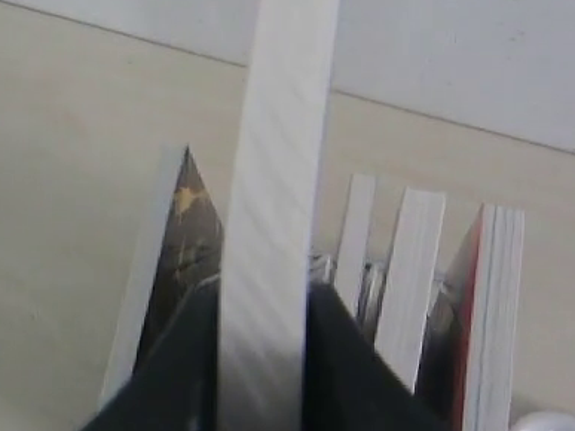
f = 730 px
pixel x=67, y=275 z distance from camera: 54.4 centimeters
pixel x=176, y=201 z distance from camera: 32.0 centimeters
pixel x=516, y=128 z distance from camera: 54.8 centimeters
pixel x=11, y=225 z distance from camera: 56.6 centimeters
